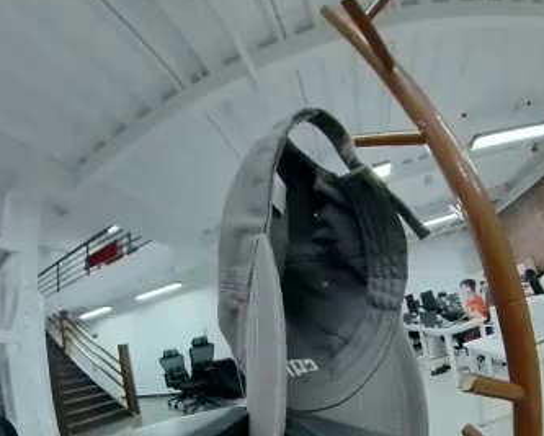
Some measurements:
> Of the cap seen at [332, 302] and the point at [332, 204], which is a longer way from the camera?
The point at [332, 204]
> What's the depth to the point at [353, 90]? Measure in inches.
77.6 inches
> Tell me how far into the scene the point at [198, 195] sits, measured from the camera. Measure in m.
2.738 metres
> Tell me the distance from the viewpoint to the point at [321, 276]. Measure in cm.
16.5 centimetres
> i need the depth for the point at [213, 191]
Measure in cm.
276.0 centimetres
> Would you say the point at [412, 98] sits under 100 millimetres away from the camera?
No
